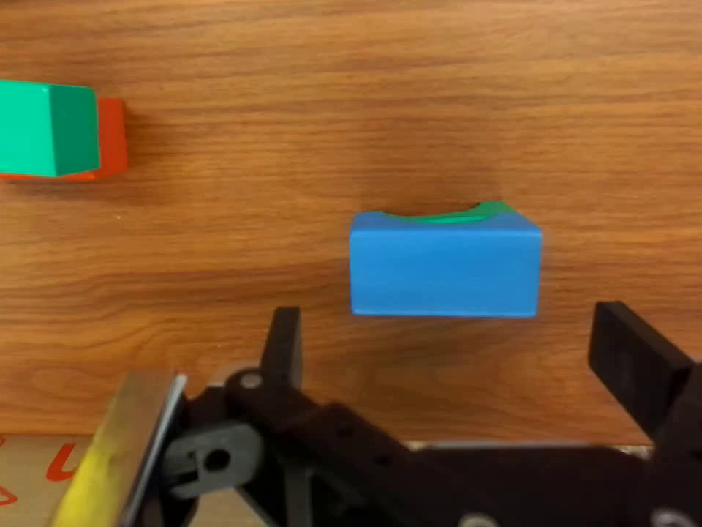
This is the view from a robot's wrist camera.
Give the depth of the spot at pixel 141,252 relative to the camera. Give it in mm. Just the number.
255

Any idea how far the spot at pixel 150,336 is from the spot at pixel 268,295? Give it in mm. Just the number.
65

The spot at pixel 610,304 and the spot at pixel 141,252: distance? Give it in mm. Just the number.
202

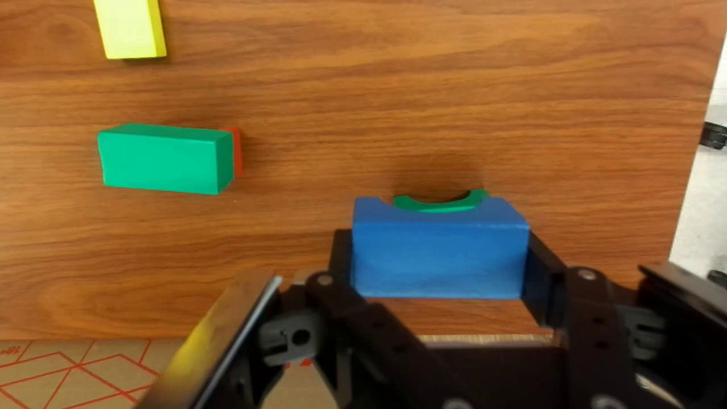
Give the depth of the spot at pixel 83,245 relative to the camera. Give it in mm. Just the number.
307

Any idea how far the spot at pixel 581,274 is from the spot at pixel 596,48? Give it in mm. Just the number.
186

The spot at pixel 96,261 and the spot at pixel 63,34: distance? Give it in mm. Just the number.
158

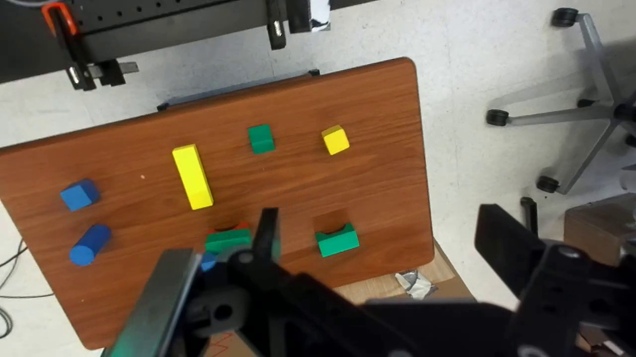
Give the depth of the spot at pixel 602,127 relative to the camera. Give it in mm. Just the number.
1487

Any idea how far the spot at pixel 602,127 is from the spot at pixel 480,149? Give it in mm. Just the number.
518

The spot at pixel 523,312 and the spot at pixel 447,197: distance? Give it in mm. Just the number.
1515

